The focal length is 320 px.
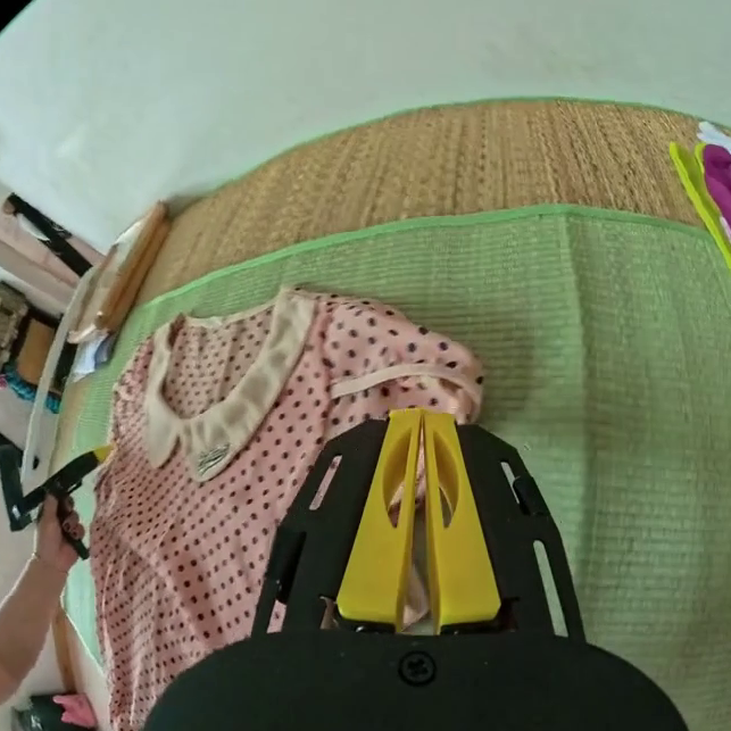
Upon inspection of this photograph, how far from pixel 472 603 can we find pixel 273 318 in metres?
0.334

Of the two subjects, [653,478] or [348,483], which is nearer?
[348,483]

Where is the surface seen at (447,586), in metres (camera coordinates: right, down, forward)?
(0.016, 0.046, 0.055)

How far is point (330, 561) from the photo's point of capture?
0.063 m

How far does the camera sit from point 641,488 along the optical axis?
0.140 metres

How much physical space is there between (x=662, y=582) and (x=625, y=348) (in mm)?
164

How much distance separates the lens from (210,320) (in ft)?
1.373

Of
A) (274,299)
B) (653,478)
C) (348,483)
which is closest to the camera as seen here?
(348,483)

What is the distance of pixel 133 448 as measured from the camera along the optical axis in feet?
1.414

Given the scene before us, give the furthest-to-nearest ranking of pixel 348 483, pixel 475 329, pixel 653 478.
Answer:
pixel 475 329 → pixel 653 478 → pixel 348 483

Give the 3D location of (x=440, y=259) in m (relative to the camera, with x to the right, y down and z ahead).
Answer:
(0.066, -0.099, 0.285)

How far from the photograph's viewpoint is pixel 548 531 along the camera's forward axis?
62 millimetres

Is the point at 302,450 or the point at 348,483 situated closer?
the point at 348,483

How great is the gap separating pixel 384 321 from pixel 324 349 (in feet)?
0.230

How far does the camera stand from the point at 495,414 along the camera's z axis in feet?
0.676

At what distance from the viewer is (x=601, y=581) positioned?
12.8 cm

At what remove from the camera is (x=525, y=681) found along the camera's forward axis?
0.030m

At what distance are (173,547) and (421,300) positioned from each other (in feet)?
1.235

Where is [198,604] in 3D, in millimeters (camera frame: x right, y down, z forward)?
(-191, 238, 255)

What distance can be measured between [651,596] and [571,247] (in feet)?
0.894

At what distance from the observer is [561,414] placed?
0.604 feet

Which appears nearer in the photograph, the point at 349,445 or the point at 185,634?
the point at 349,445

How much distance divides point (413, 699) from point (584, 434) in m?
0.196
